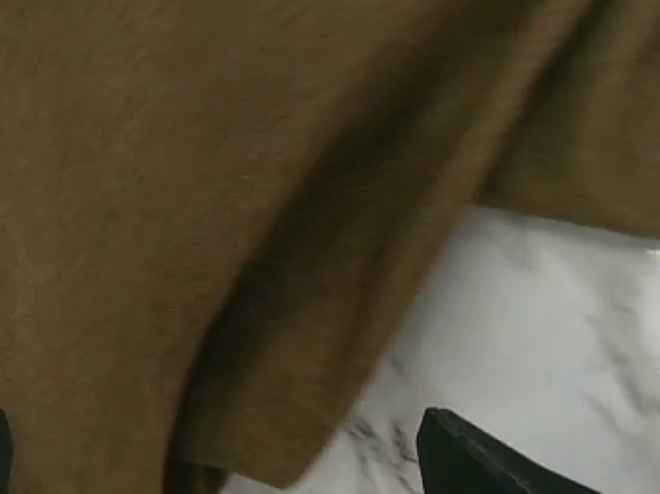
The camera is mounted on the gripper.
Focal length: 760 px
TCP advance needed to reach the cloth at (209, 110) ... 0.12 m
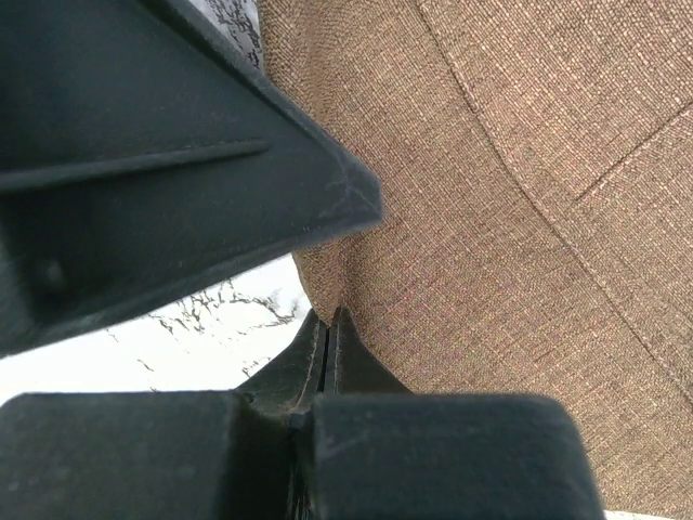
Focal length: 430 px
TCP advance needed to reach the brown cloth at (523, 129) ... 0.04 m
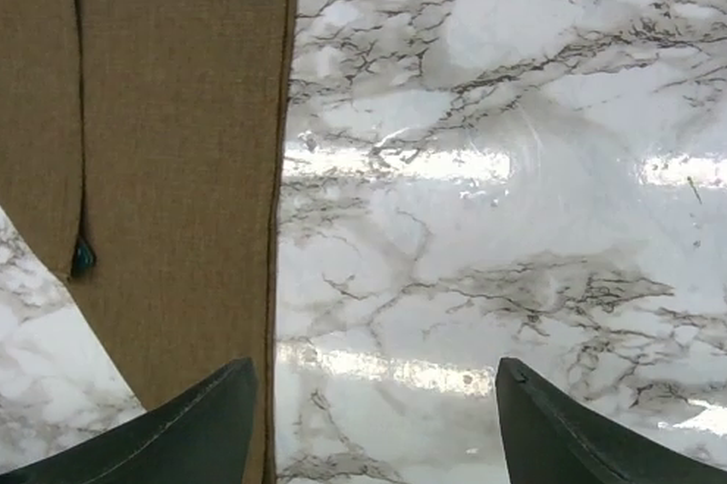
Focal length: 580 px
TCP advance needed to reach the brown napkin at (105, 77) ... 0.27 m
